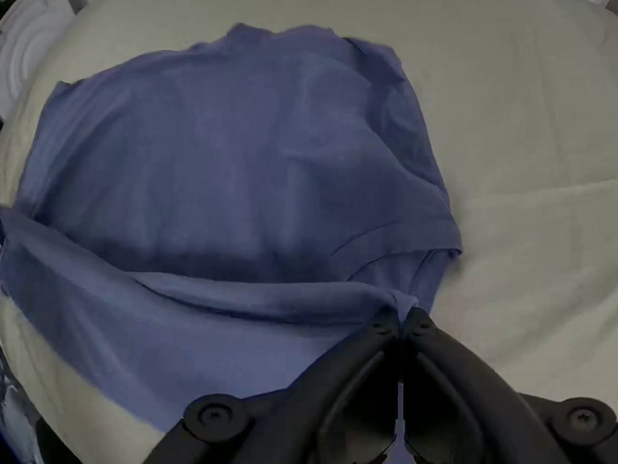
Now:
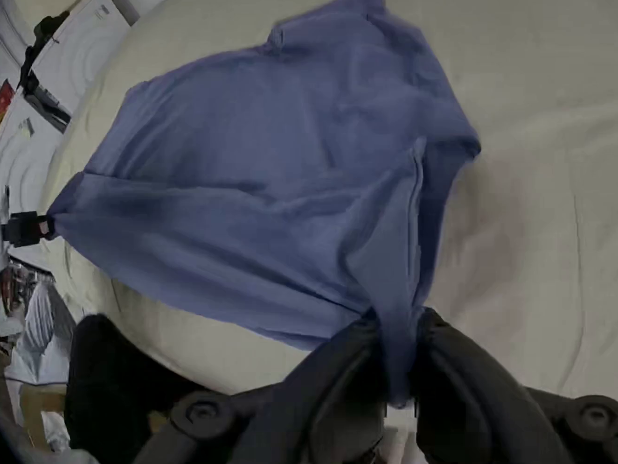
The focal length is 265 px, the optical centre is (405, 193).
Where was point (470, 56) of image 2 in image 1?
[476, 215]
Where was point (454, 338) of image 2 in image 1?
on the gripper
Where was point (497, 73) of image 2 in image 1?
[513, 254]
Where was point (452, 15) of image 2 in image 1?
[450, 111]
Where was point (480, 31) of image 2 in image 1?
[492, 155]
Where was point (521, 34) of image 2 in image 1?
[546, 161]
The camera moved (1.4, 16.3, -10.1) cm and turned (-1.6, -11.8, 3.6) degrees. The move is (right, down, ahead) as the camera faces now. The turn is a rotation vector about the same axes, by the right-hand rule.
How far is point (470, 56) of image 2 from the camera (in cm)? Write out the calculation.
Same point in image 1: (476, 215)
Lens distortion: too large to triangulate
Depth by eye ≈ 27.1 cm
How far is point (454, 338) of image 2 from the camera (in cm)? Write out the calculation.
Same point in image 1: it moves with the camera, so can't triangulate
Depth by eye ≈ 7.8 cm
